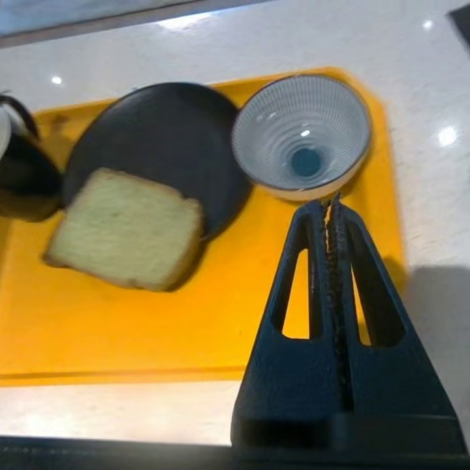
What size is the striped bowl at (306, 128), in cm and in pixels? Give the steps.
Physical size ≈ 10.7 cm
Endpoints: (266, 189), (338, 81)
Apparent size = √((338 − 266)² + (189 − 81)²) = 130 px
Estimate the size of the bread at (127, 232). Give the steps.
Physical size ≈ 10.0 cm
Endpoints: (112, 283), (144, 179)
Apparent size = √((144 − 112)² + (283 − 179)²) = 109 px
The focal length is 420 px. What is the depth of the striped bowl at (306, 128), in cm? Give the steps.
Depth = focal length × physical size ÷ apparent size = 420 × 10.7 ÷ 130 = 34.6 cm
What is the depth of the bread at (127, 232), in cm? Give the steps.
Depth = focal length × physical size ÷ apparent size = 420 × 10.0 ÷ 109 = 38.5 cm
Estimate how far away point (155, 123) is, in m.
0.43
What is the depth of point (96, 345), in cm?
37.1
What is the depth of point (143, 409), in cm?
33.9
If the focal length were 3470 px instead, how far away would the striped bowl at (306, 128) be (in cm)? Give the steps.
Depth = focal length × physical size ÷ apparent size = 3470 × 10.7 ÷ 130 = 285.6 cm
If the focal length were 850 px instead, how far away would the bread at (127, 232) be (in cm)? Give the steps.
Depth = focal length × physical size ÷ apparent size = 850 × 10.0 ÷ 109 = 78.0 cm
